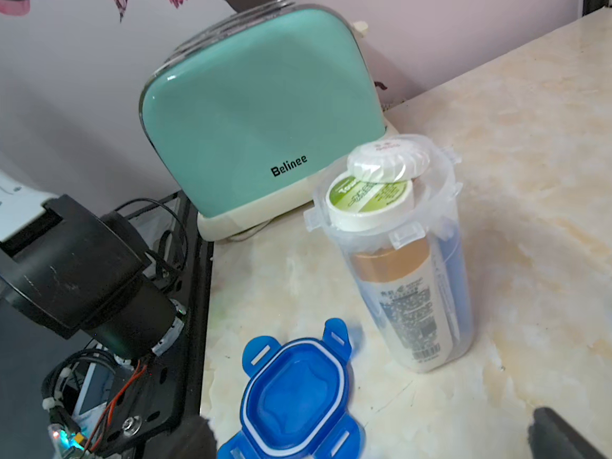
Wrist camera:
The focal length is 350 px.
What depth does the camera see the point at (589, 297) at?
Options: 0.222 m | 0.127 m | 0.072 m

0.222 m

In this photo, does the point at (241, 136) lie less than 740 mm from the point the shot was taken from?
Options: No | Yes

Yes

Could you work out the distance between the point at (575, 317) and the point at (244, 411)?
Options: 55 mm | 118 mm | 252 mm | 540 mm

252 mm

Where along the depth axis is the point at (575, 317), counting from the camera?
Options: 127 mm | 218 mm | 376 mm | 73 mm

218 mm

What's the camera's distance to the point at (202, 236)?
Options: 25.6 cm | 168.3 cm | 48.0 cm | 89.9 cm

48.0 cm

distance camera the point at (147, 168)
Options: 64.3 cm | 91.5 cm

64.3 cm

